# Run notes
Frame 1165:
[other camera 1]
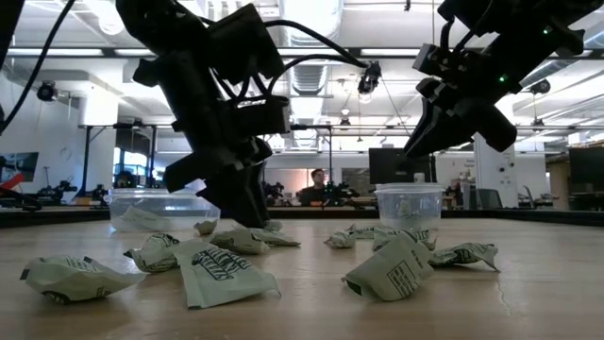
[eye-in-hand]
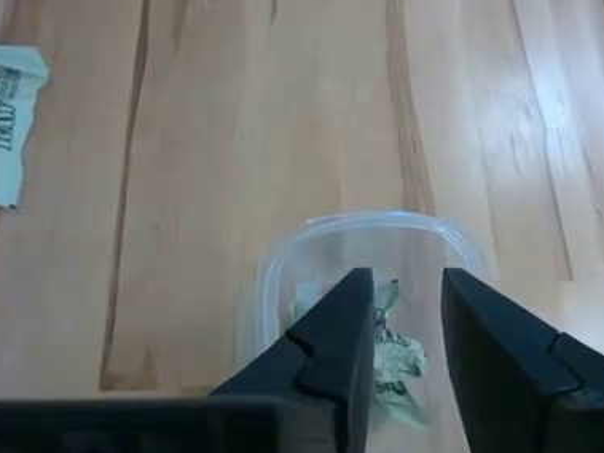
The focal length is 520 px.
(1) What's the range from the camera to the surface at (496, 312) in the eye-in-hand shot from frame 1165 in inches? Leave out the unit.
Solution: 3
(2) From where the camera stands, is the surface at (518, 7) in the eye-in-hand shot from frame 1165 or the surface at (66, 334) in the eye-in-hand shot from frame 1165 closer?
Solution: surface at (66, 334) in the eye-in-hand shot from frame 1165
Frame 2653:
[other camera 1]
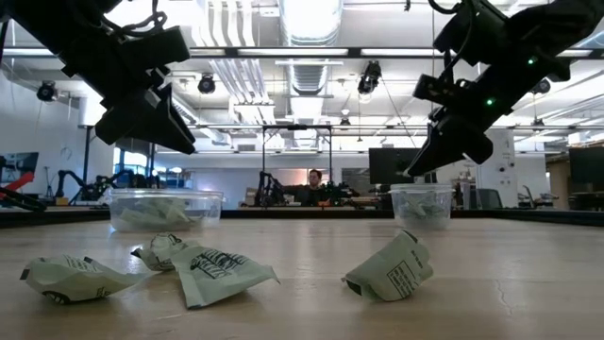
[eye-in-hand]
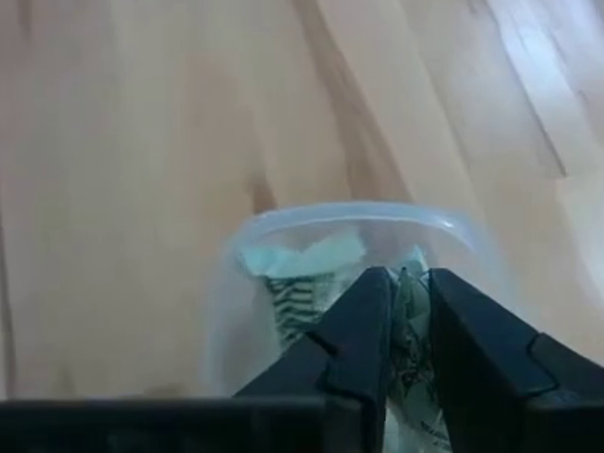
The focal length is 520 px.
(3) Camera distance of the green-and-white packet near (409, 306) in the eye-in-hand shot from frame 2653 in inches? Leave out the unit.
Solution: 4
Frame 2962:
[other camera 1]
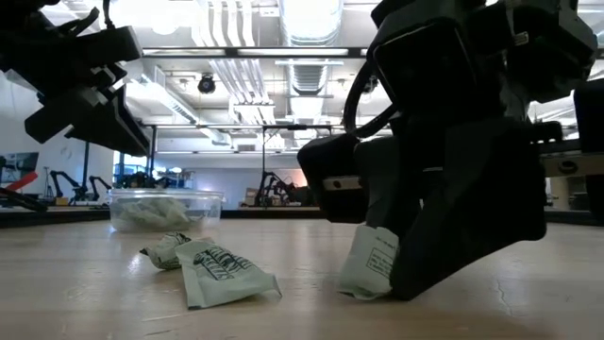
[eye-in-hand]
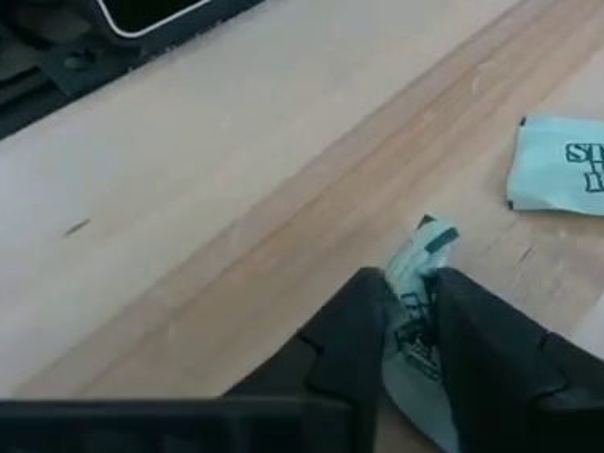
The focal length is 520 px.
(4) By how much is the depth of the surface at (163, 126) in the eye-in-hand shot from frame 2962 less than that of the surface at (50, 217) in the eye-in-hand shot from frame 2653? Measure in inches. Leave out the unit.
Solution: 1
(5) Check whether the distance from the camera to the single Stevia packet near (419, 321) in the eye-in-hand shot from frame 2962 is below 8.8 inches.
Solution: yes
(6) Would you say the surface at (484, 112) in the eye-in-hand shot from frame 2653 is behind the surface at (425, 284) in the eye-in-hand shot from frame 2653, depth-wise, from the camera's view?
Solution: yes
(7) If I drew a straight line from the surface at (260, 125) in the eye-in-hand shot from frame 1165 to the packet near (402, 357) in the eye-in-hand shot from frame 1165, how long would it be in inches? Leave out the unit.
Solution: 4
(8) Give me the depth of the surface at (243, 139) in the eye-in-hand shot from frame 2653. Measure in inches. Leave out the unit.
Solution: 8
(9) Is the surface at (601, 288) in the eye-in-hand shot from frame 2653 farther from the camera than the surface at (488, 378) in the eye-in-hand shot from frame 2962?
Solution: yes
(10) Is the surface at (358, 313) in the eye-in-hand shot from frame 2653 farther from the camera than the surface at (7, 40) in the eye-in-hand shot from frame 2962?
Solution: no
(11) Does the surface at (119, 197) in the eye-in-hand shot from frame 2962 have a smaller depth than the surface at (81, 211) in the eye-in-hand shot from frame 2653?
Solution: yes
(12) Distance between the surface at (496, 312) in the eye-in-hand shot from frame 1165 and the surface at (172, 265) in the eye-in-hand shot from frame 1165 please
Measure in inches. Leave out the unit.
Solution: 5
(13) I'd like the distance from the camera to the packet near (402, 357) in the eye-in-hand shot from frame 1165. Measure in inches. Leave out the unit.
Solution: 7
